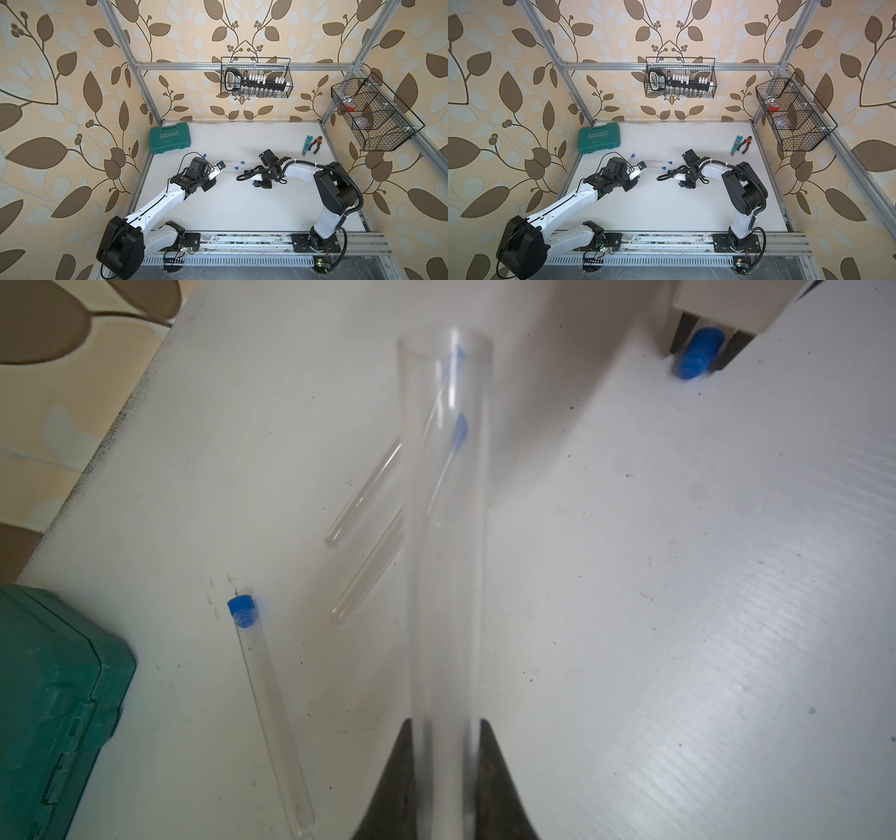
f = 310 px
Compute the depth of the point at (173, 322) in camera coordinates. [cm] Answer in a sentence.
Relative to the camera, the point at (173, 322) sits at a depth of 36 cm.
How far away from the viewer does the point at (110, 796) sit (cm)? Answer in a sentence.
The distance between the lens and the point at (110, 796) is 26 cm.
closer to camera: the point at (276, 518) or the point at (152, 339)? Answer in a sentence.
Of the point at (276, 518) and the point at (152, 339), the camera is closer to the point at (276, 518).
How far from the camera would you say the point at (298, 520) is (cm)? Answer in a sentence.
Measured from the camera, the point at (298, 520) is 25 cm away.
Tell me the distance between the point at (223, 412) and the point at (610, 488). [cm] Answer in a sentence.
The distance separating the point at (223, 412) and the point at (610, 488) is roughly 34 cm.
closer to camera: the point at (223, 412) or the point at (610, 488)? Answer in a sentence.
Looking at the point at (223, 412) and the point at (610, 488), what sits nearer the lens is the point at (610, 488).
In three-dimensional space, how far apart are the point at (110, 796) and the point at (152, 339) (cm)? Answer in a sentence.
The point at (110, 796) and the point at (152, 339) sit about 43 cm from each other.
